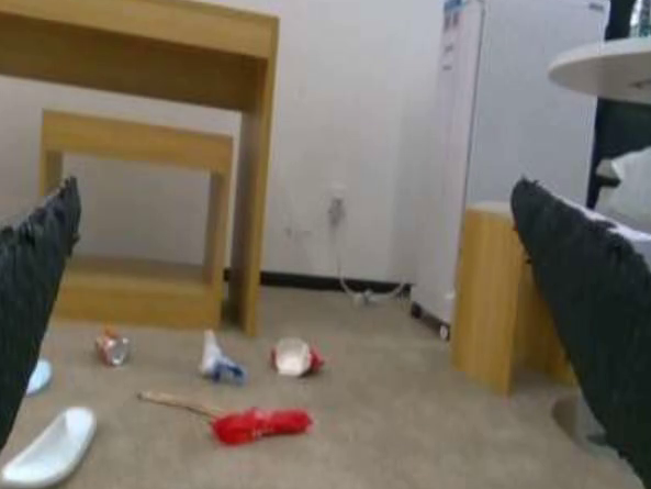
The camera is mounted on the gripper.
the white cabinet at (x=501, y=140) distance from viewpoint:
200.2cm
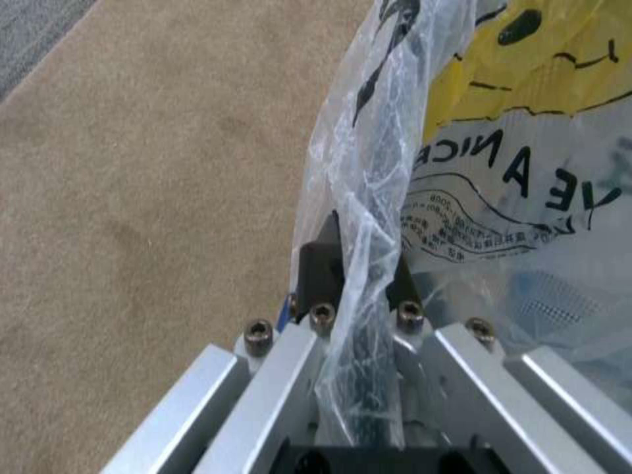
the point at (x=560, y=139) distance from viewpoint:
17.7cm
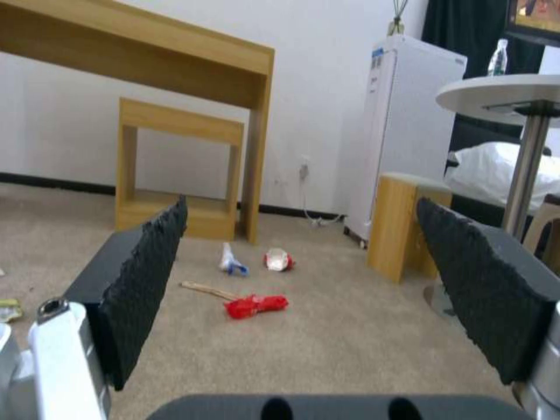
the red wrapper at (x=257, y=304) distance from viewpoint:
95.3cm
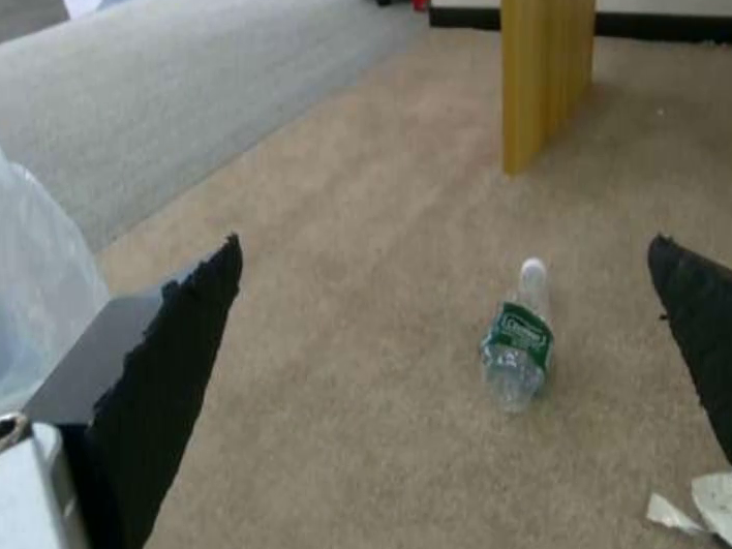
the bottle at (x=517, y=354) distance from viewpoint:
48.8cm
